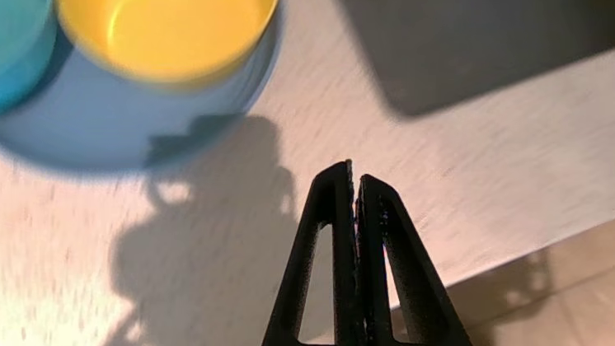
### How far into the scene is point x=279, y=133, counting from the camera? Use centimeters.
32.3 centimeters

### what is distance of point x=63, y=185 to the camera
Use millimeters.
304 millimeters

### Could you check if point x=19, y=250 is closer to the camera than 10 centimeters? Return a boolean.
False

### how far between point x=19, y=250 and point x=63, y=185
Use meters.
0.043 meters

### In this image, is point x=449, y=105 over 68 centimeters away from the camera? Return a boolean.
False

